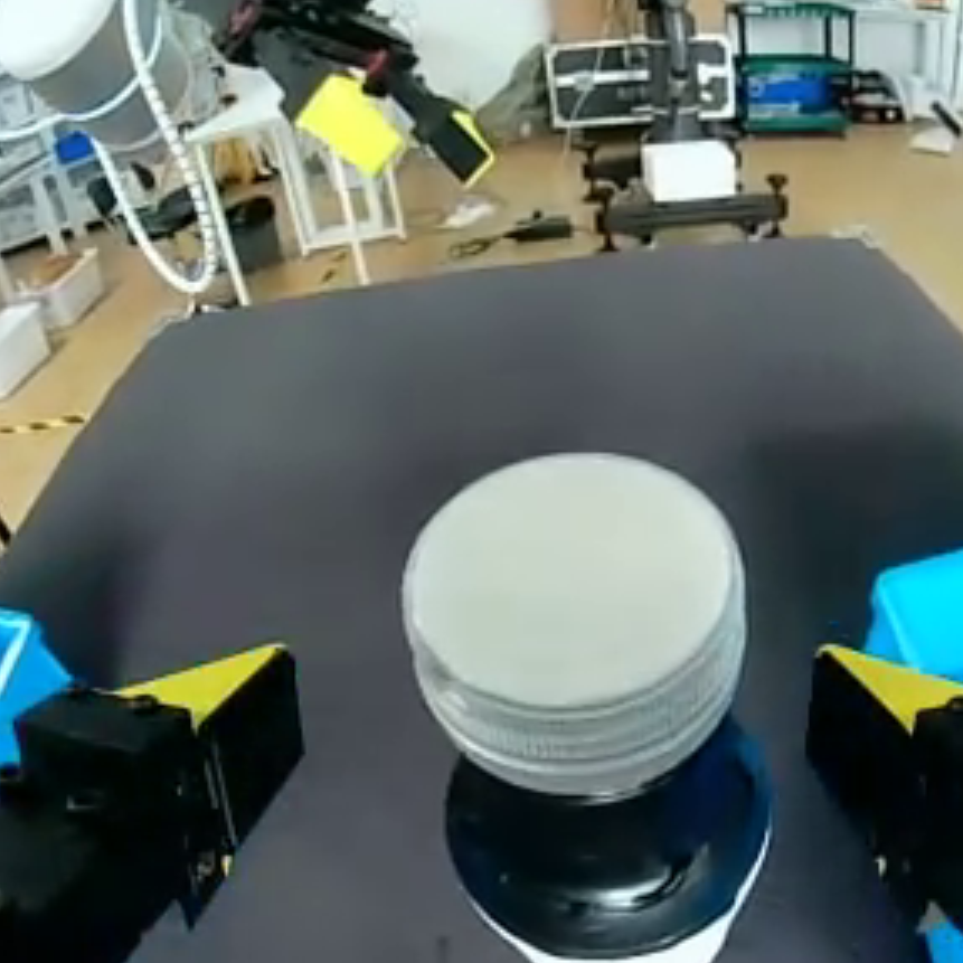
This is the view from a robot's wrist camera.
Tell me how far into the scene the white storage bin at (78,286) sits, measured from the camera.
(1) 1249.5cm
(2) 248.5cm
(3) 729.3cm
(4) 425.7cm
(2) 248.5cm

